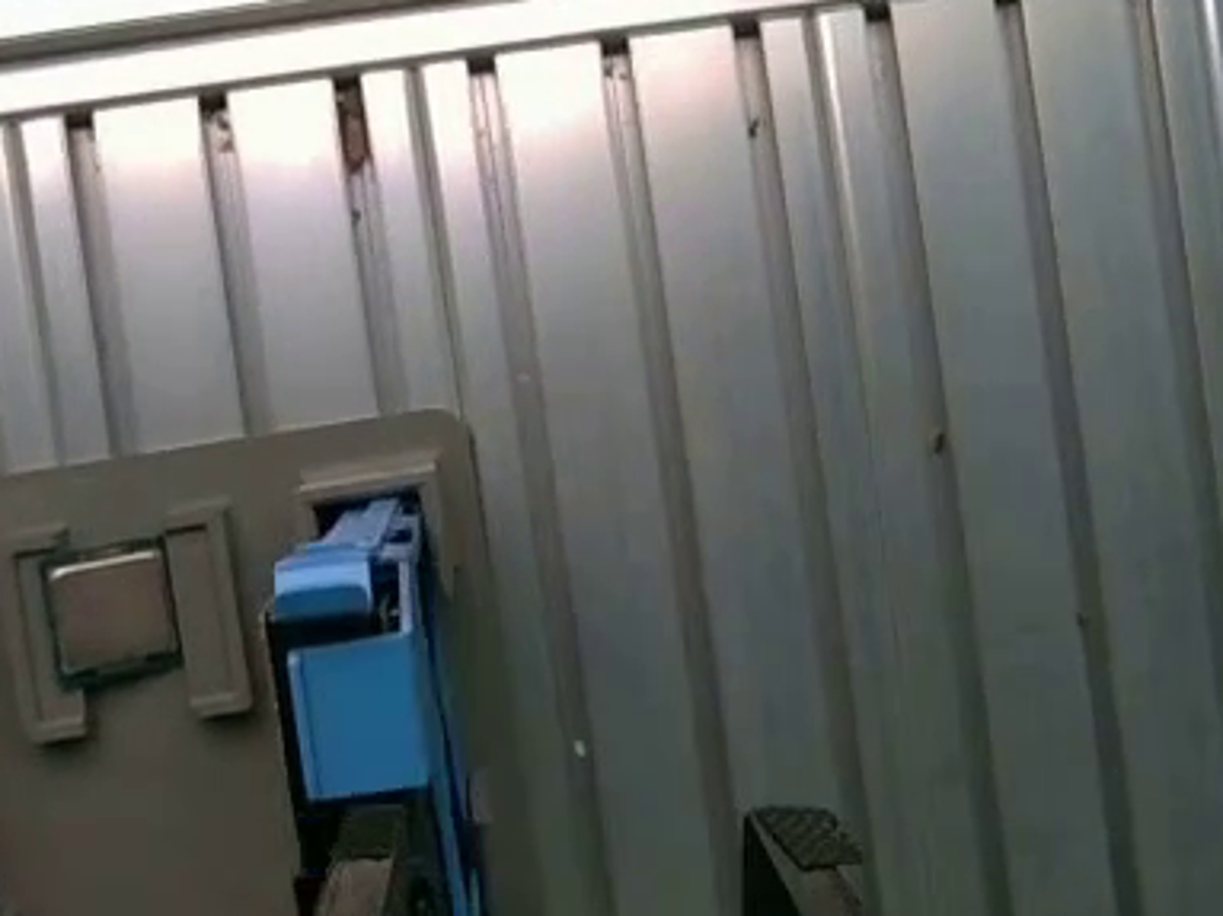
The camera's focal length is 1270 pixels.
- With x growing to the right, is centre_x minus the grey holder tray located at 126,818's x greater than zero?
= yes
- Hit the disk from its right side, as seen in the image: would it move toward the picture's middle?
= no
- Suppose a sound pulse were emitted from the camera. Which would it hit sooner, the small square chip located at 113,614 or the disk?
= the disk
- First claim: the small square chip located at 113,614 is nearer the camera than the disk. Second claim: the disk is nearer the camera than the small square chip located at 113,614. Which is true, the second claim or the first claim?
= the second claim
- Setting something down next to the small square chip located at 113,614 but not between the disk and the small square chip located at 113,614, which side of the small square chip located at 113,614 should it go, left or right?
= left
